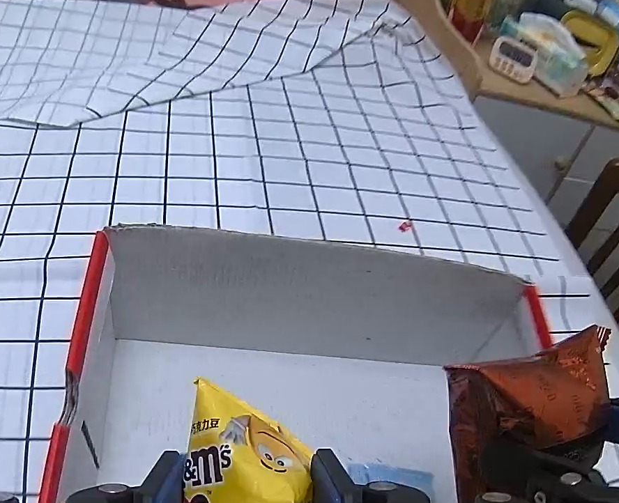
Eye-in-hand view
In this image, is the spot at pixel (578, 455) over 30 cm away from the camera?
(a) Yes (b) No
(b) No
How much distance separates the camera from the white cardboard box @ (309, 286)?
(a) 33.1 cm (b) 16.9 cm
(a) 33.1 cm
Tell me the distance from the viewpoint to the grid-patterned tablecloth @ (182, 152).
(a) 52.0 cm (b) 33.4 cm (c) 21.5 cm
(a) 52.0 cm
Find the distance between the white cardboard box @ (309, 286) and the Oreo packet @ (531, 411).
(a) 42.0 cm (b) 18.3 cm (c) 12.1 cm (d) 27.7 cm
(b) 18.3 cm
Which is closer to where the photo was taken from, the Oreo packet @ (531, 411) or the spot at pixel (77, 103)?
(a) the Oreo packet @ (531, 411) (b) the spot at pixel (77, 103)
(a) the Oreo packet @ (531, 411)
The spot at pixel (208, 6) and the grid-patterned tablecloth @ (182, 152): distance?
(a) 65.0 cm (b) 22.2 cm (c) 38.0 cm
(c) 38.0 cm
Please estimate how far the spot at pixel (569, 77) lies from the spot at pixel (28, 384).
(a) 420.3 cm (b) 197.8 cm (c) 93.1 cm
(c) 93.1 cm
